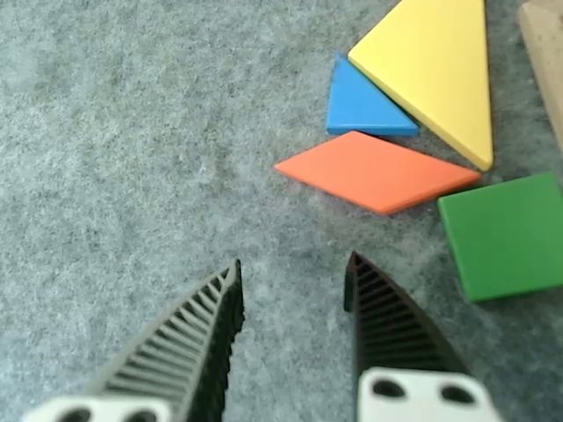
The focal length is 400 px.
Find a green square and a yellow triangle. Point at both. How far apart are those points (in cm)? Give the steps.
Green square: at (505, 226), depth ≈ 11.6 cm
Yellow triangle: at (423, 54), depth ≈ 13.6 cm
Gap in the image plane ≈ 6.0 cm
Depth gap = 13.6 - 11.6 = 2.0 cm
Straight-line distance = √(gap in the image plane² + depth gap²) = √(6.0² + 2.0²) = 6.3 cm
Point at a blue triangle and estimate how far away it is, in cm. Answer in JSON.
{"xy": [358, 107], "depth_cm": 14.3}
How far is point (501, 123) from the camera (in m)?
0.134
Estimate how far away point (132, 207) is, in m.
0.179
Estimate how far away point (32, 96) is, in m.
0.210
